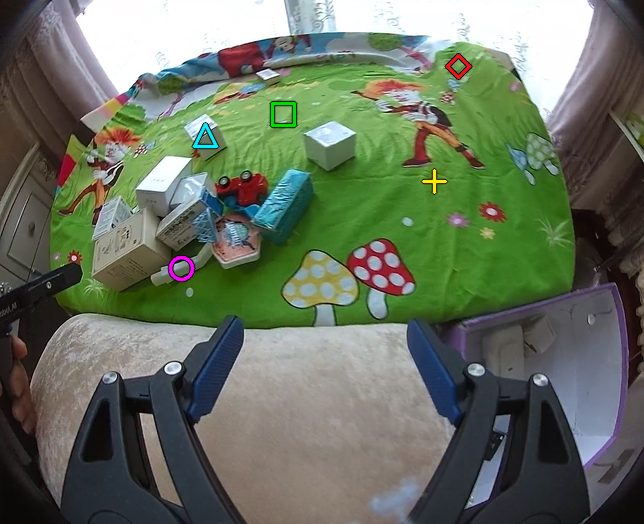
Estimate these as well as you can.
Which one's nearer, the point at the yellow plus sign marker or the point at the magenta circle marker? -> point at the magenta circle marker
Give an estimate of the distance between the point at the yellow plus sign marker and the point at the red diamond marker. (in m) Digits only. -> 0.298
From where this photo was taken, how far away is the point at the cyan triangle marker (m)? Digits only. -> 0.283
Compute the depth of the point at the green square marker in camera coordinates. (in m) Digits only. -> 0.342
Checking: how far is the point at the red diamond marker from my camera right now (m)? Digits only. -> 0.316
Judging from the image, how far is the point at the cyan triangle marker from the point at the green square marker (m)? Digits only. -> 0.127
